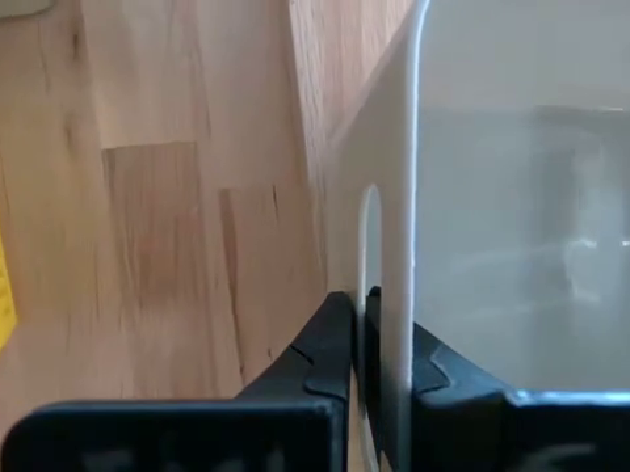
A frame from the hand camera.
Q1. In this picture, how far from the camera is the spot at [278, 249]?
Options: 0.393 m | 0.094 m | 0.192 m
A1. 0.192 m

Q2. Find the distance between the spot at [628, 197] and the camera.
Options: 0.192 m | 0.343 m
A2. 0.192 m

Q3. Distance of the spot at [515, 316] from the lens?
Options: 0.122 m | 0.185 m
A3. 0.185 m

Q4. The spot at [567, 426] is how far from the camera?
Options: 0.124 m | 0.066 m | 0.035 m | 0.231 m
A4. 0.035 m

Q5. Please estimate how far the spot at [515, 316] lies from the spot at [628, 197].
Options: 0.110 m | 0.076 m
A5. 0.076 m

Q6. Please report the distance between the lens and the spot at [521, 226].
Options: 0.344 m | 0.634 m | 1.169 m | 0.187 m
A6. 0.187 m

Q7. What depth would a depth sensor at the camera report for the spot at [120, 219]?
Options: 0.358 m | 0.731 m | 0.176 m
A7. 0.176 m

